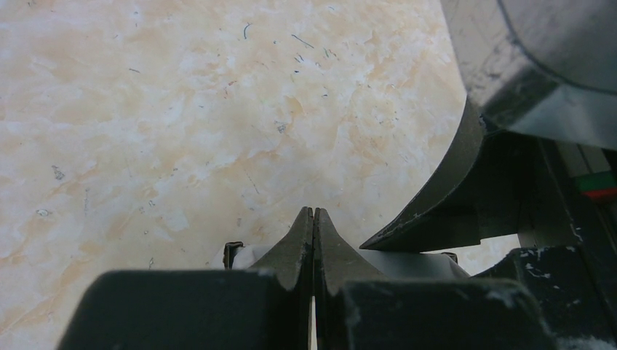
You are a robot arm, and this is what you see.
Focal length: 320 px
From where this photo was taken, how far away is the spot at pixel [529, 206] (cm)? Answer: 10.6 centimeters.
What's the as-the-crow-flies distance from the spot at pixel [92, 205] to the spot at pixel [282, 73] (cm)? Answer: 18.0 centimeters.
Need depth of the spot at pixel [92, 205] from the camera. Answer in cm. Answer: 19.5 centimeters.
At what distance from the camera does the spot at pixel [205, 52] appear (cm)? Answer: 26.2 centimeters.
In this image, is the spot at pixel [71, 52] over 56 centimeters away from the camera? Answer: Nope.
